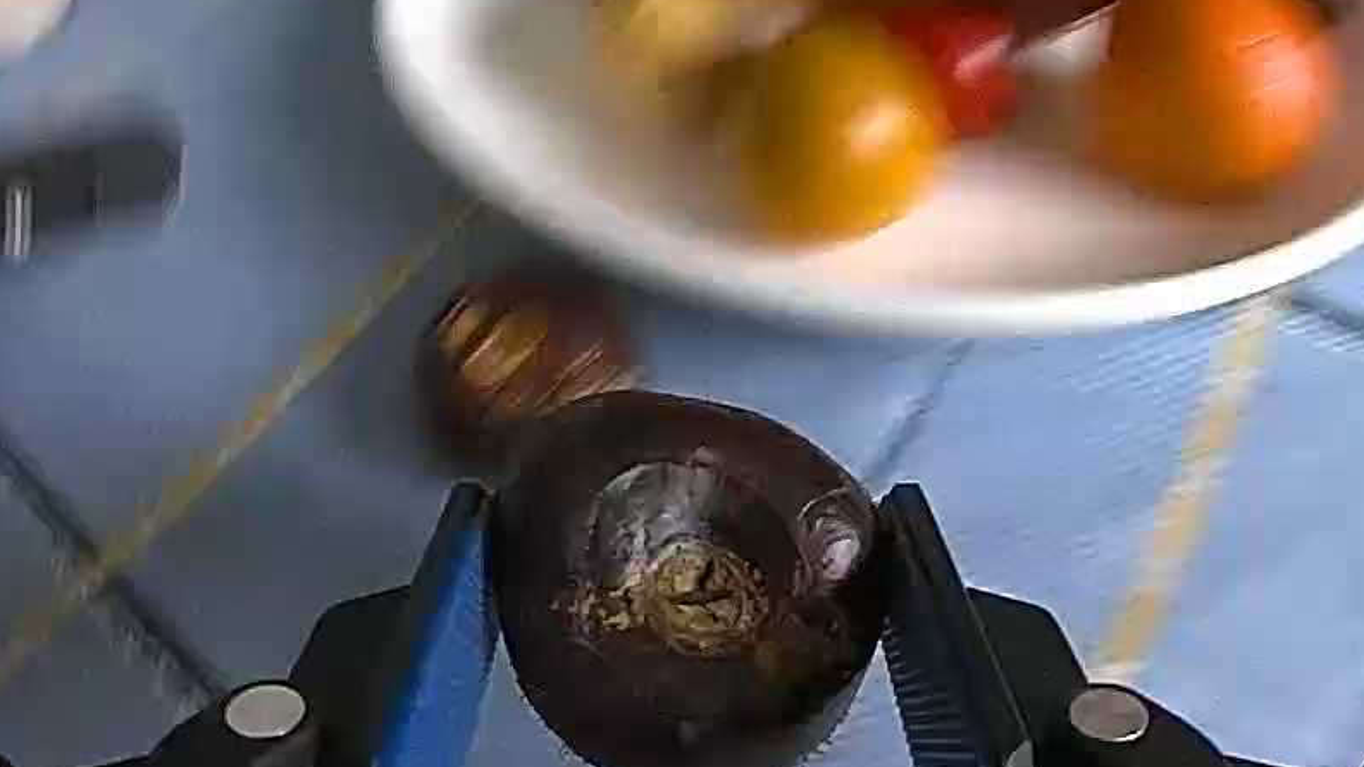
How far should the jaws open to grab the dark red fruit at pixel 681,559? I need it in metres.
~0.04 metres
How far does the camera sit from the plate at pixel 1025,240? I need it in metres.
~0.19 metres
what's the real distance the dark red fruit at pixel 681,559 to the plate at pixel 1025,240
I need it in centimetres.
~11 centimetres
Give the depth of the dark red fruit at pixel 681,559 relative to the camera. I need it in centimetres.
~11 centimetres
